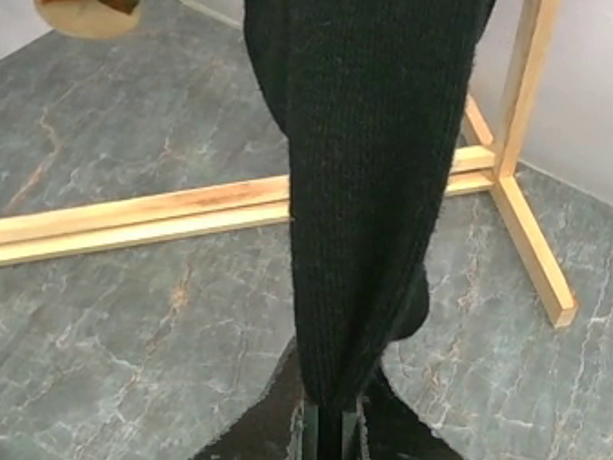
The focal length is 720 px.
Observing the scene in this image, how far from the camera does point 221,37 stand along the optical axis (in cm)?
71.5

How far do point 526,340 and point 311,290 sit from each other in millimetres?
413

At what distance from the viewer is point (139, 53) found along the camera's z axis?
70.2 centimetres

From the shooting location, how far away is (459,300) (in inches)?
19.59

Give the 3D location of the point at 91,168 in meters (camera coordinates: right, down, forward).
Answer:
(-0.176, -0.050, 0.598)

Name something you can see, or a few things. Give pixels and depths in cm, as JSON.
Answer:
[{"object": "long black knit sock", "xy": [370, 99], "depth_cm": 9.1}]

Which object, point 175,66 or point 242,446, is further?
point 175,66

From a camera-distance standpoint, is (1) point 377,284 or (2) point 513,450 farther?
(2) point 513,450

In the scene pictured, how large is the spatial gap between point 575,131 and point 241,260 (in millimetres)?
291

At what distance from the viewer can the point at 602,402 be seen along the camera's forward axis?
17.37 inches

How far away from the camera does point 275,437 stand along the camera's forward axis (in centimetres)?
9.0

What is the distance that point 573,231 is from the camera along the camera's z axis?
0.54 m

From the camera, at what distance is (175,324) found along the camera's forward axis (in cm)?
49.3

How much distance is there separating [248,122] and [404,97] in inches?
21.57

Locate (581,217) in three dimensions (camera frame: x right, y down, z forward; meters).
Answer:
(0.214, -0.010, 0.545)

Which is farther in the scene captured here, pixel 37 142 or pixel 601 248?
pixel 37 142

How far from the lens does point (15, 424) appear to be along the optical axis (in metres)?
0.45

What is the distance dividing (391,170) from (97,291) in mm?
454
